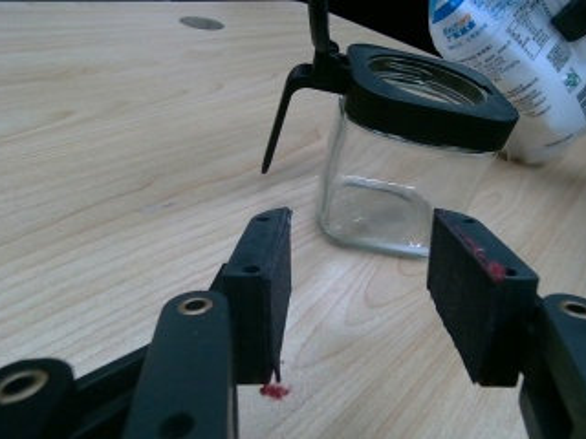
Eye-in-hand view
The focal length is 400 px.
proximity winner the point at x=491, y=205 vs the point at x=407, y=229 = point at x=407, y=229
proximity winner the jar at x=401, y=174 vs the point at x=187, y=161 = jar at x=401, y=174
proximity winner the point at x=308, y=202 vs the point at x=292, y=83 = point at x=292, y=83
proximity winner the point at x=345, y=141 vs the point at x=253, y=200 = point at x=345, y=141
